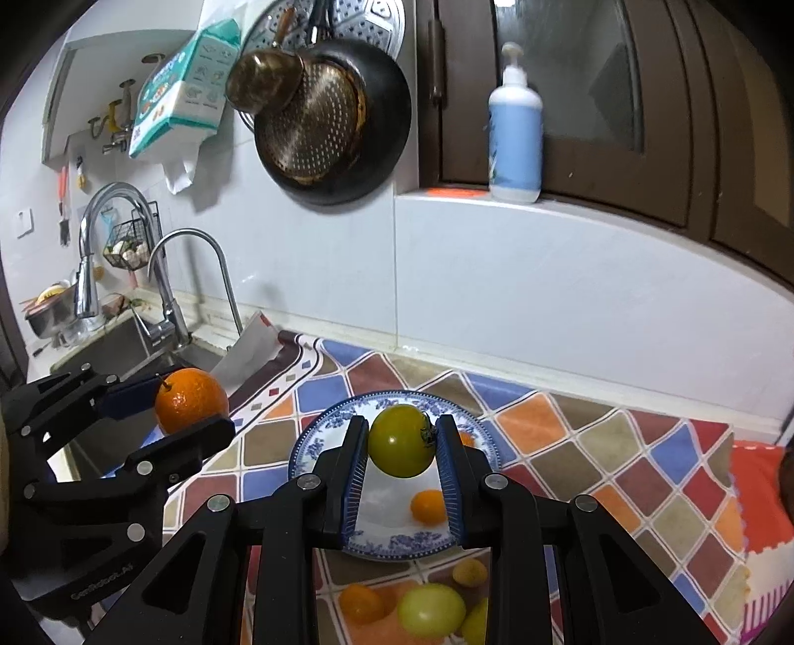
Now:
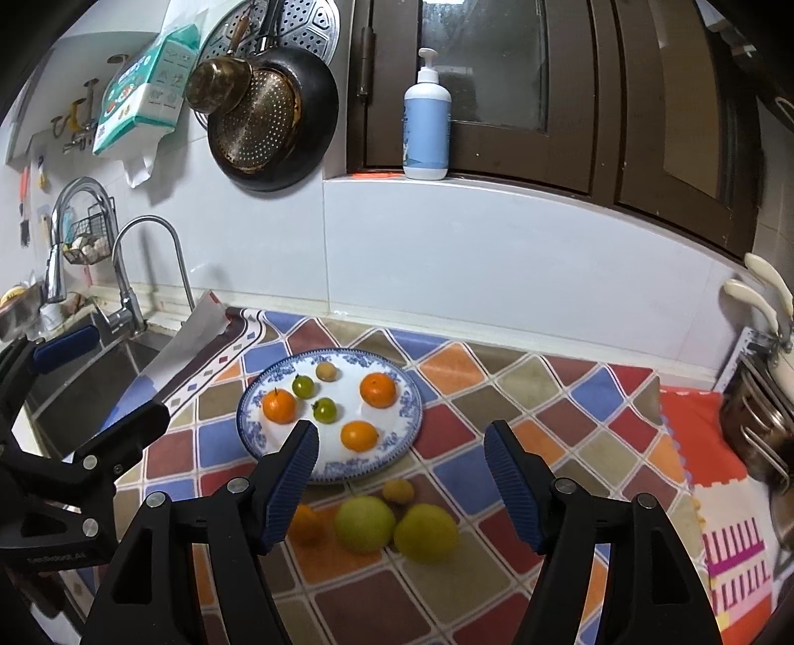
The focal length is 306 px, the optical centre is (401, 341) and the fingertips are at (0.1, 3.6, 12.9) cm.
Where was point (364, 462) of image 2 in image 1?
[436, 538]
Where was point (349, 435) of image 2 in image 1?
[420, 505]
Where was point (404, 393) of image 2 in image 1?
[481, 453]
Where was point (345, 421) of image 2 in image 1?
[413, 483]
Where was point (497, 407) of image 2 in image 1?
[578, 469]
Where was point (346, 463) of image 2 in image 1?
[414, 538]
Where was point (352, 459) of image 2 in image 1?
[421, 532]
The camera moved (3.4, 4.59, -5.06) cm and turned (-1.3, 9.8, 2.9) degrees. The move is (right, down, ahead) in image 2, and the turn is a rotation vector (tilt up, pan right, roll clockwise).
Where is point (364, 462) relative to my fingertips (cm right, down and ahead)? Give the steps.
Same point in image 1: (436, 538)
Lens distortion: too large to triangulate
Depth by eye ≈ 27.9 cm
Right of the camera ≈ -3.5 cm
Down from the camera ≈ 11.8 cm
Offset = (right, down, depth) - fingertips = (-3.5, 11.8, 27.9) - (0.1, 3.6, 12.9) = (-3.6, 8.2, 15.0) cm
Is that point where the fingertips would close? no
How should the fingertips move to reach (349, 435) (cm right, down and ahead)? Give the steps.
Same point in image 1: (420, 505)
Lens distortion: too large to triangulate
Depth by eye ≈ 29.1 cm
Right of the camera ≈ -5.2 cm
Down from the camera ≈ 9.4 cm
Offset = (right, down, depth) - fingertips = (-5.2, 9.4, 29.1) - (0.1, 3.6, 12.9) = (-5.3, 5.8, 16.2) cm
Is that point where the fingertips would close? no
